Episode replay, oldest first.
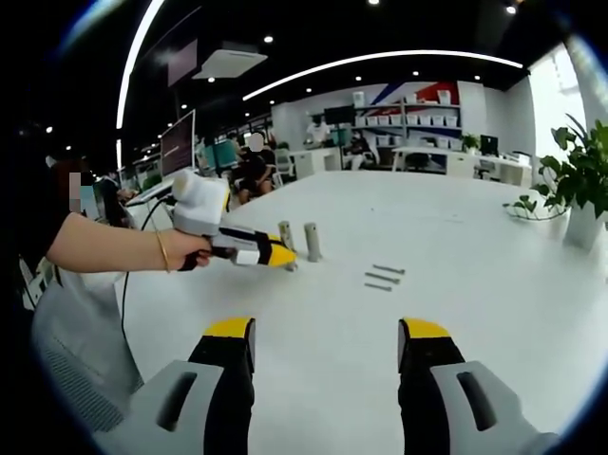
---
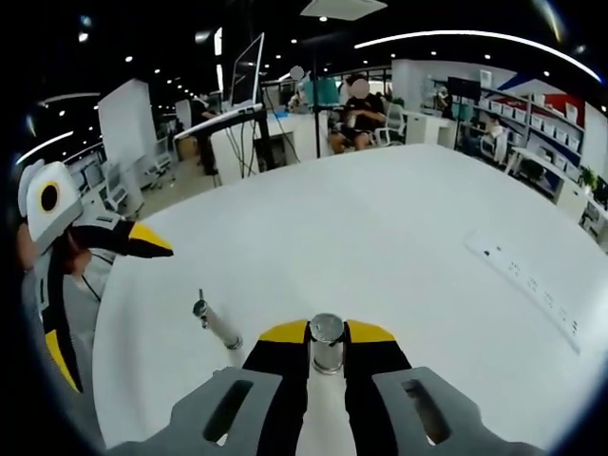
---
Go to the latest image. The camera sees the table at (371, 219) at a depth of 11.6in.
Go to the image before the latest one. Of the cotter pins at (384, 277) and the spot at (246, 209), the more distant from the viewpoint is the spot at (246, 209).
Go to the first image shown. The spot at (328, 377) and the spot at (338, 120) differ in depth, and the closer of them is the spot at (328, 377).
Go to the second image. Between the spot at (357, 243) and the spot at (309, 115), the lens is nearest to the spot at (357, 243).
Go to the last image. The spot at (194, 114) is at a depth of 91.5in.
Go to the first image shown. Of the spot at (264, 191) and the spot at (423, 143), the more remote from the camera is the spot at (423, 143).
